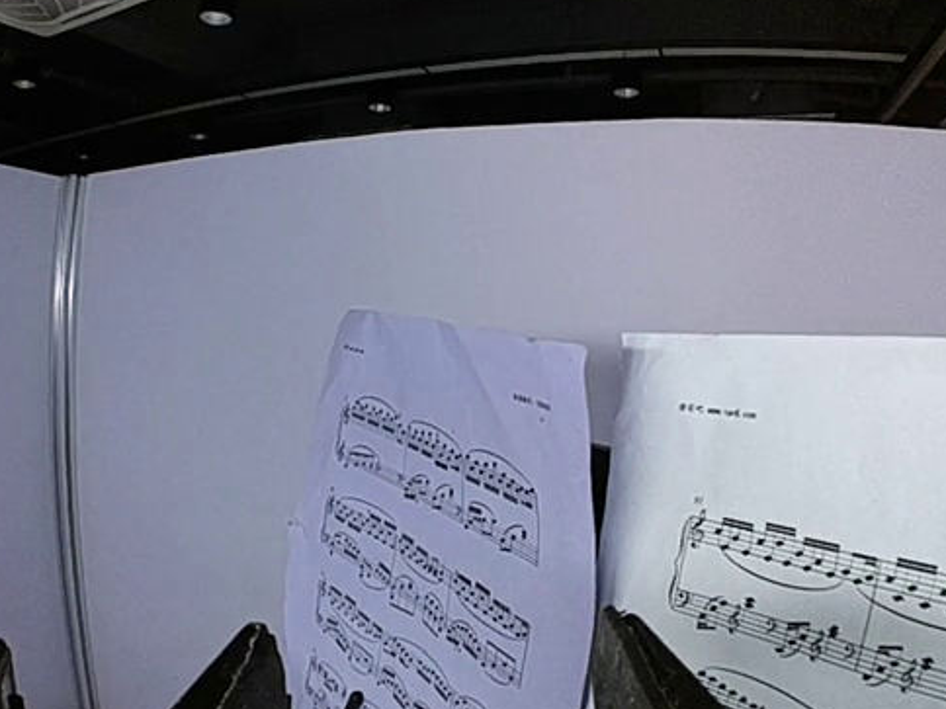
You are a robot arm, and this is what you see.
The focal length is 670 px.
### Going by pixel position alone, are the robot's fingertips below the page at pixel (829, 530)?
yes

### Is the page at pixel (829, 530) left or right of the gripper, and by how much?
right: 8.6 centimeters

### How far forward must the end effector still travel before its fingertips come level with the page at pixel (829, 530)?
2.8 centimeters

